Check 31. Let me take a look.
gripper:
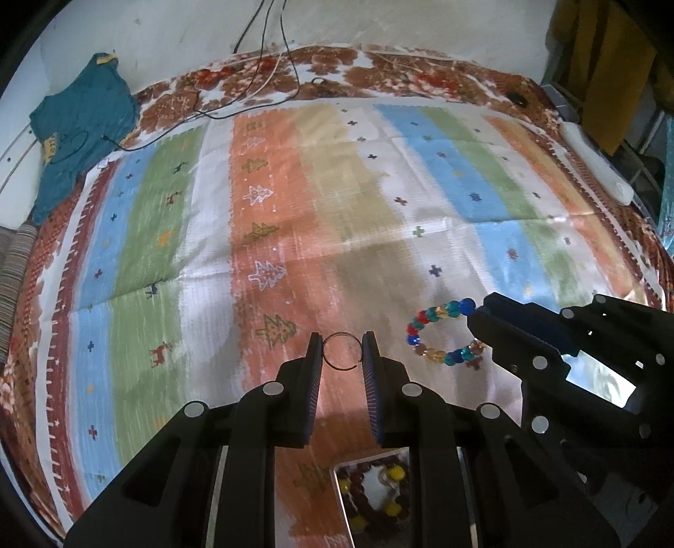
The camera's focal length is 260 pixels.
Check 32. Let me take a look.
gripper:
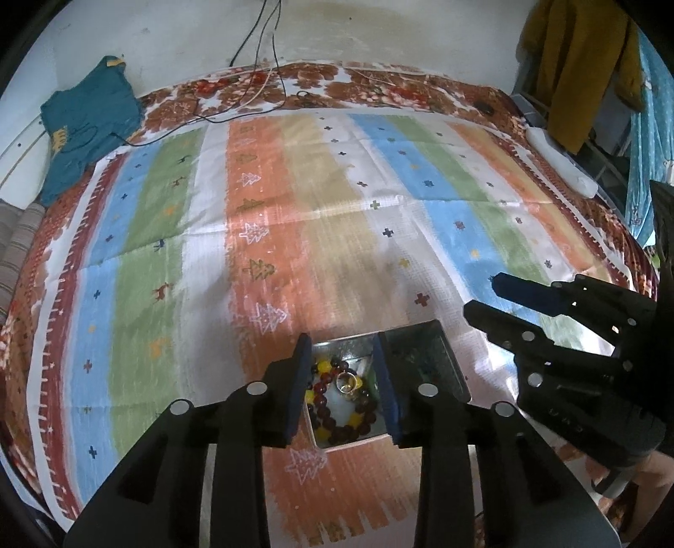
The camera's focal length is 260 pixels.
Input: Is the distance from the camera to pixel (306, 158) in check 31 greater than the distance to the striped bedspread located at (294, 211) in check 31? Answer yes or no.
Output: Yes
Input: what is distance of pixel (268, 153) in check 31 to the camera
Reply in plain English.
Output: The estimated depth of pixel (268, 153) in check 31 from the camera is 382 millimetres.
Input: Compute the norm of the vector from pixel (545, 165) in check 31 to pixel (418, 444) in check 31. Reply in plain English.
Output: The distance separating pixel (545, 165) in check 31 and pixel (418, 444) in check 31 is roughly 765 millimetres.
